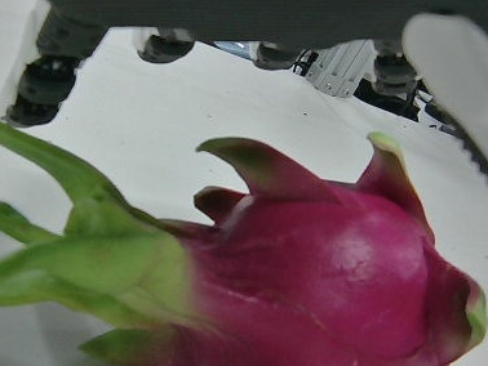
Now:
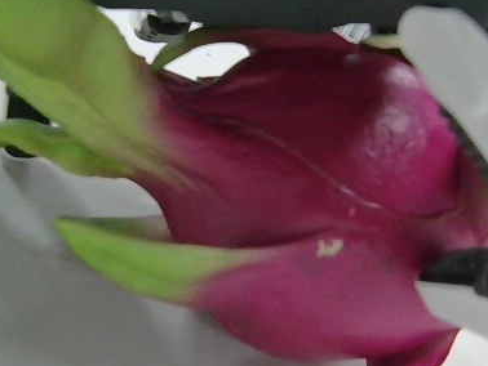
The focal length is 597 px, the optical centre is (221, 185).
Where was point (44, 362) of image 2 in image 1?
out of view
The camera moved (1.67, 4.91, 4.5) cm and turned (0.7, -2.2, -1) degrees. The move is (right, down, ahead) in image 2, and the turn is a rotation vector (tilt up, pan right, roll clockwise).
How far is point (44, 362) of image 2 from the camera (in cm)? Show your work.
In image 1: out of view, so can't triangulate
Estimated depth ≈ 15.1 cm
